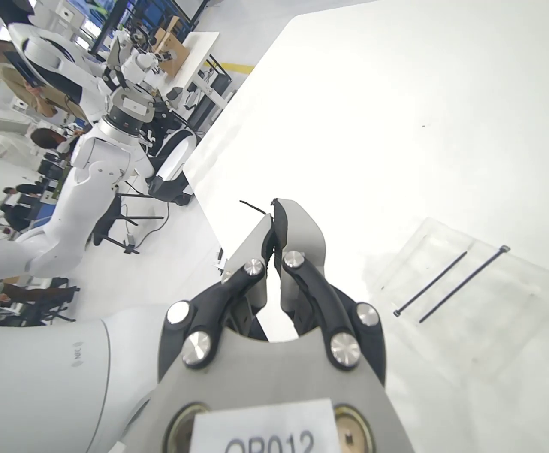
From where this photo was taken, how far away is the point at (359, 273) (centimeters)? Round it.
about 24 cm

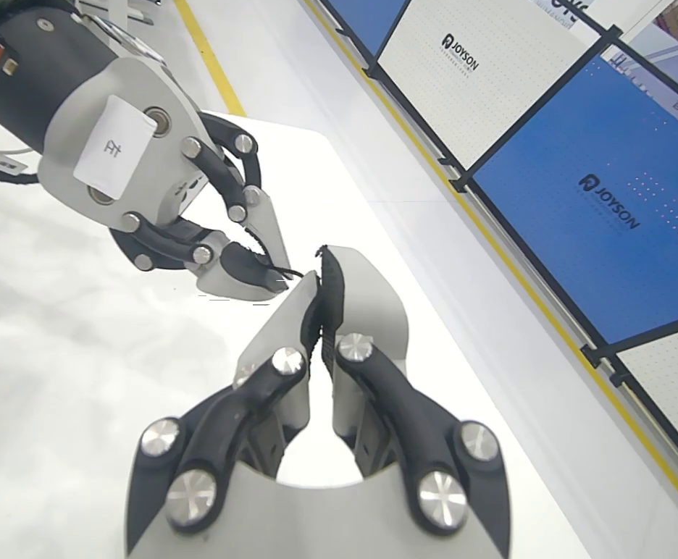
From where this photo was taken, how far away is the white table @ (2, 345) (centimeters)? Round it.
about 25 cm

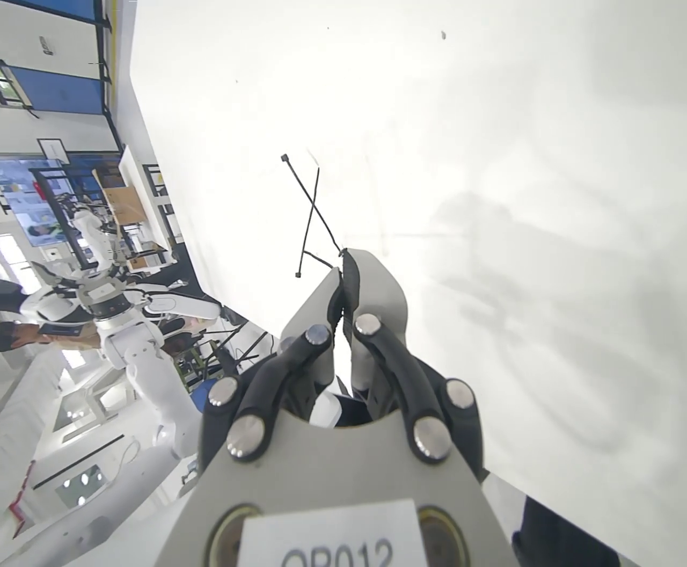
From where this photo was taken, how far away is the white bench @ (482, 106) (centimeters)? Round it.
about 12 cm

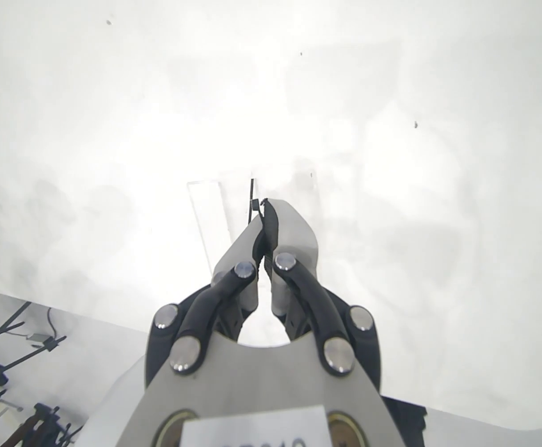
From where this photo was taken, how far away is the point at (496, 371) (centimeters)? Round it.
about 19 cm

